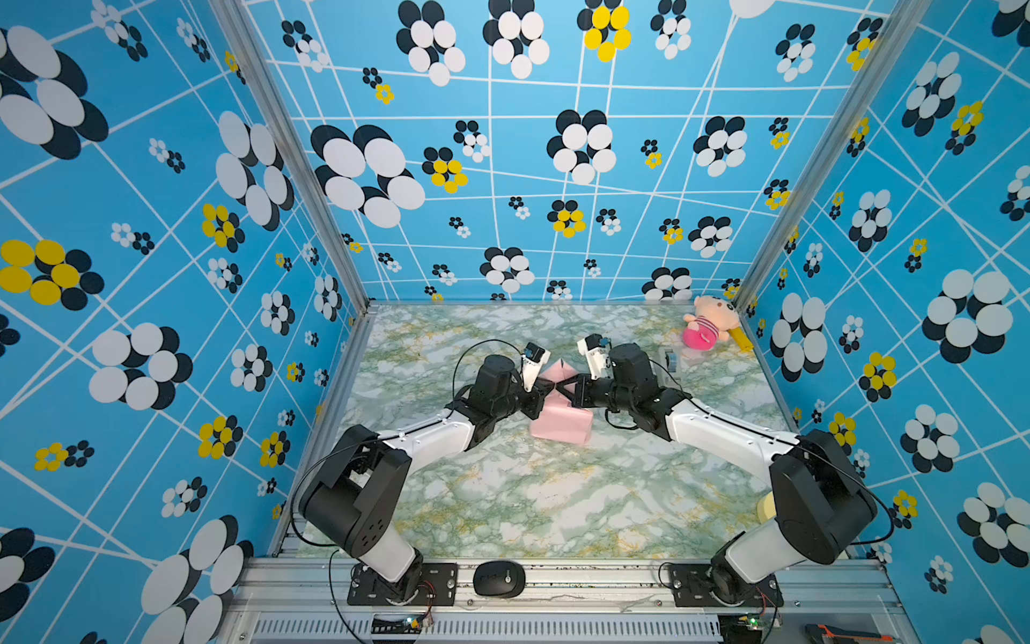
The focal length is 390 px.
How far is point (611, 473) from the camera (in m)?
0.893
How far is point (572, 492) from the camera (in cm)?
87.0
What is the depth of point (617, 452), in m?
0.925
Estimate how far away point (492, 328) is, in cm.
117.2
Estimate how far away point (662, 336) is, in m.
1.145
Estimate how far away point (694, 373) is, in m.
1.064
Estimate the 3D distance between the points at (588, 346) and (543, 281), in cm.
46.8
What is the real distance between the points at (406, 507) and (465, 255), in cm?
67.0
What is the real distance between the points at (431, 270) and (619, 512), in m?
0.828
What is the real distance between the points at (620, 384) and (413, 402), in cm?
55.6
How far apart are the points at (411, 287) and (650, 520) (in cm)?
92.0
